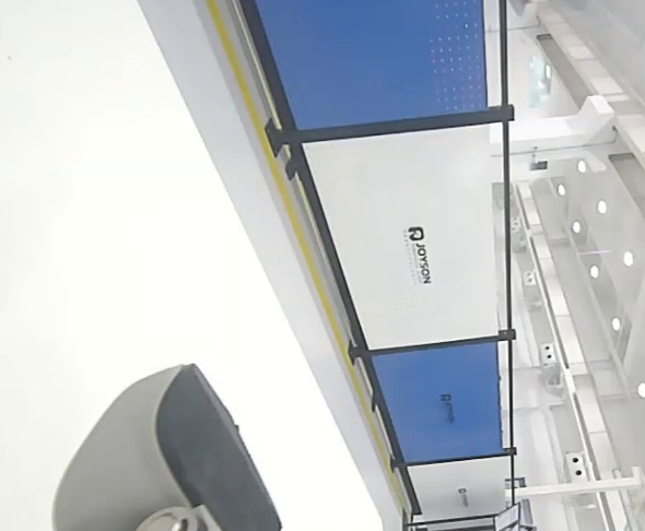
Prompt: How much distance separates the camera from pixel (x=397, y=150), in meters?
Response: approximately 2.285 m

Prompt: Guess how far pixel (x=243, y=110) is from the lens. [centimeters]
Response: approximately 228.4 cm

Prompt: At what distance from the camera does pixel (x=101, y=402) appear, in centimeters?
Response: approximately 32.8 cm

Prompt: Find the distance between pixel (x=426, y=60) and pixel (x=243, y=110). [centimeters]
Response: approximately 75.4 cm

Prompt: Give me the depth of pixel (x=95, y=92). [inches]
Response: approximately 14.9 in

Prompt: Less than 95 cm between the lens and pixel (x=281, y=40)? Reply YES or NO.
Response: NO

